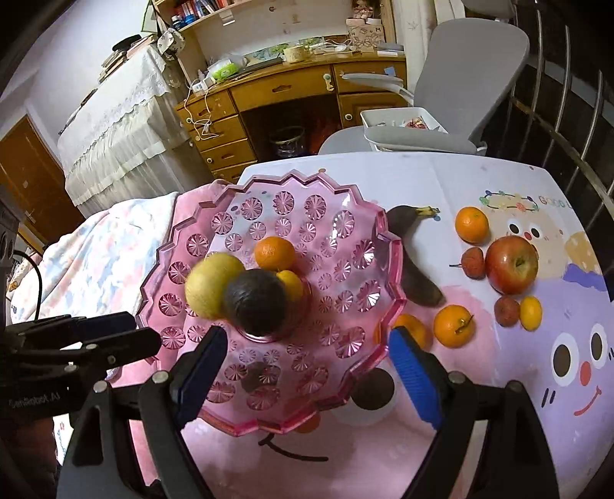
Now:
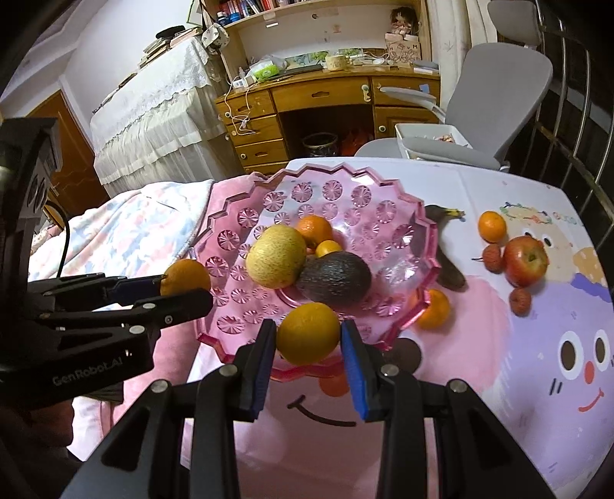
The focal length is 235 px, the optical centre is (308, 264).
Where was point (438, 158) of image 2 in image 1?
[407, 148]
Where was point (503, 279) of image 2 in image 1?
[487, 286]
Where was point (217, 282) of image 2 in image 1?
[172, 321]
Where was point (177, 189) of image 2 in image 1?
[143, 206]
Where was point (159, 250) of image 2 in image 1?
[130, 275]
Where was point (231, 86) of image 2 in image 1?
[190, 90]
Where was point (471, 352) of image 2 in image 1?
hidden
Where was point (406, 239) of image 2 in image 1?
[367, 257]
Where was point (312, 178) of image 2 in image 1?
[261, 192]
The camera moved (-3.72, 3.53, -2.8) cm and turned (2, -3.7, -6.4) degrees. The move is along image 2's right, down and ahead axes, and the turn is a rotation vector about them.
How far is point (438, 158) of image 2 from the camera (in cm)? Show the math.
Same point in image 1: (407, 148)
Lens distortion: too large to triangulate
Depth by eye ≈ 37.7 cm
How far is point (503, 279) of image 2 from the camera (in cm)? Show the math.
Same point in image 1: (487, 286)
Lens distortion: too large to triangulate
Depth by eye ≈ 22.4 cm
